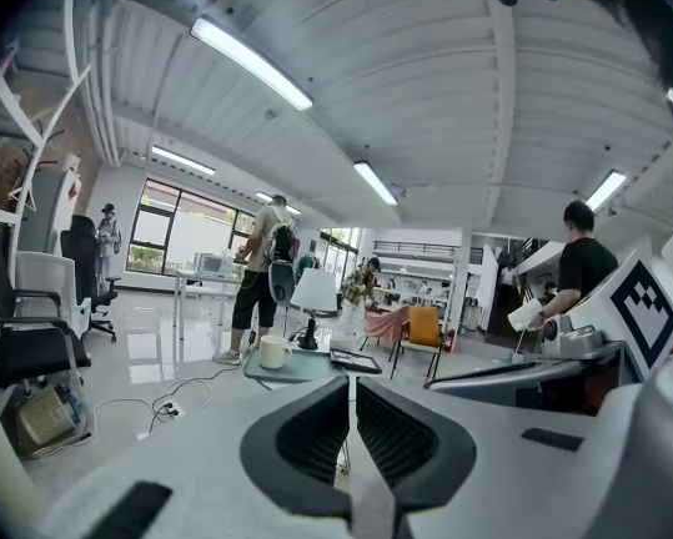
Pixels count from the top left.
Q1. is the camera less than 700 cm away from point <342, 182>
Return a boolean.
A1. true

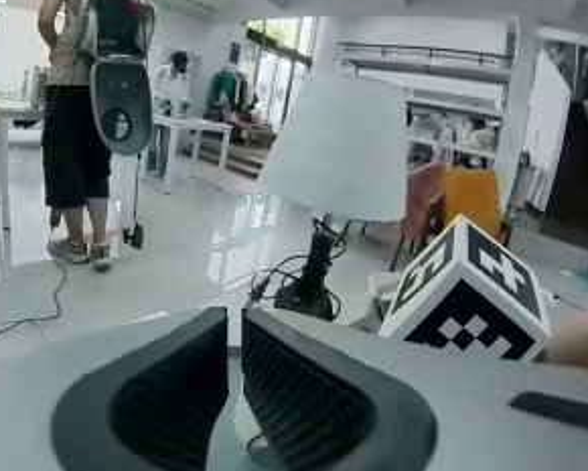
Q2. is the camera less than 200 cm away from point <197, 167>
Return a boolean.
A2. false

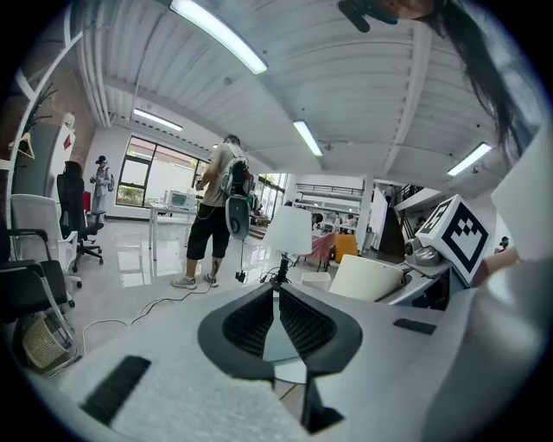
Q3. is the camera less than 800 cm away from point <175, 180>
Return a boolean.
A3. true

